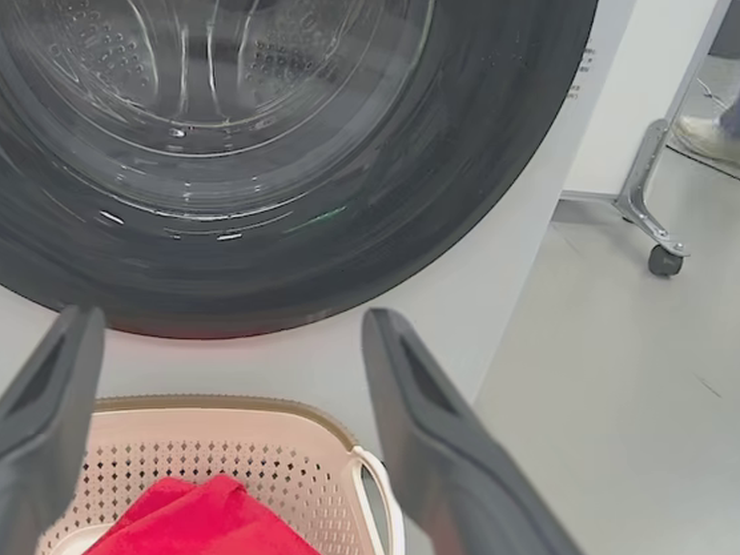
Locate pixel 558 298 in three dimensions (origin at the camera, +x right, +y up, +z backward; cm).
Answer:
(27.2, -3.0, -104.6)

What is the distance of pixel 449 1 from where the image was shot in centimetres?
40.0

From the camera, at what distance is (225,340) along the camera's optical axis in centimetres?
48.9

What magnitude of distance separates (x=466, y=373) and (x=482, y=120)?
0.838 feet

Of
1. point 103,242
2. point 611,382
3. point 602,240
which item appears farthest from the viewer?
point 602,240

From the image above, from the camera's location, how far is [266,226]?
461 mm

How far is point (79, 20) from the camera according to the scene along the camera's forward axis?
0.389m

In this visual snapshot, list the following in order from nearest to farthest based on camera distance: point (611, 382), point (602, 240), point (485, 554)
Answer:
point (485, 554) → point (611, 382) → point (602, 240)

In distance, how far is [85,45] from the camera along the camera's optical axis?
39.9cm

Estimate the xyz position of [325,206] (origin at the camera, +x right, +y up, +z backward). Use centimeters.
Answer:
(-3.1, 4.9, -46.2)

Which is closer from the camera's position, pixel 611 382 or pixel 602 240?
pixel 611 382

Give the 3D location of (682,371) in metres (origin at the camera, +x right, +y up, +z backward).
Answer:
(0.403, -0.122, -0.963)

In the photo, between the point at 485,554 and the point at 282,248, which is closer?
the point at 485,554

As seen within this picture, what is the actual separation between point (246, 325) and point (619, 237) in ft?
3.144

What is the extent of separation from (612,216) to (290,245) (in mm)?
1010

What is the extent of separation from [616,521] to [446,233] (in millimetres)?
410

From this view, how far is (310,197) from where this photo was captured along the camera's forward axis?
46.5 cm

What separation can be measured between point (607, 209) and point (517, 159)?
0.968 metres

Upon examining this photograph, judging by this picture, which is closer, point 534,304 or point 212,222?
point 212,222

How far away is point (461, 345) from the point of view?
1.946 feet

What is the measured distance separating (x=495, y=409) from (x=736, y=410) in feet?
1.059

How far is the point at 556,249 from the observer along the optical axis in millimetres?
1174

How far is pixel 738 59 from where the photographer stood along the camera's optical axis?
2737 mm
